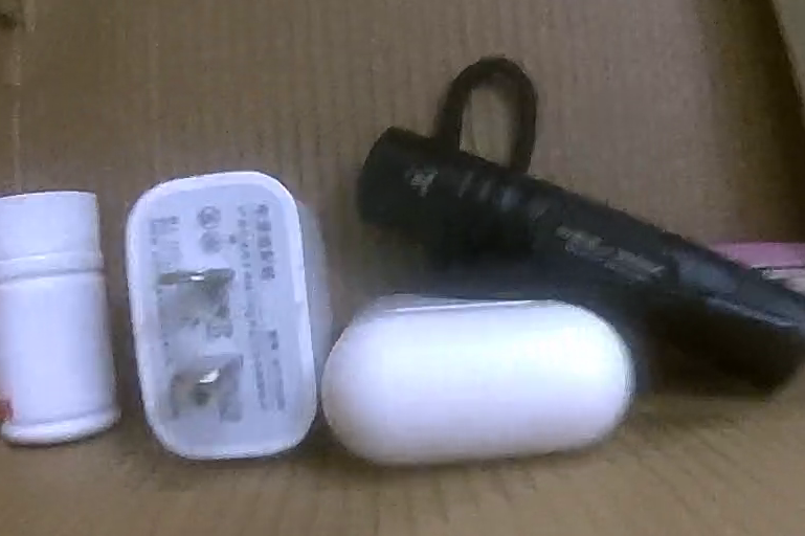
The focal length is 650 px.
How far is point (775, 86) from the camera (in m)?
0.123
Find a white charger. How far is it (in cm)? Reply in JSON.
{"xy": [220, 312], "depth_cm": 8.3}
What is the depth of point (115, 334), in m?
0.117
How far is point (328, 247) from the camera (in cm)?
12.0
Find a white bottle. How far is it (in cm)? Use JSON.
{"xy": [45, 317], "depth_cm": 9.8}
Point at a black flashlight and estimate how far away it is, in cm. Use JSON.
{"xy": [577, 244], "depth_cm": 10.0}
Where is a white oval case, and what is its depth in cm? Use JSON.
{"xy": [477, 380], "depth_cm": 7.9}
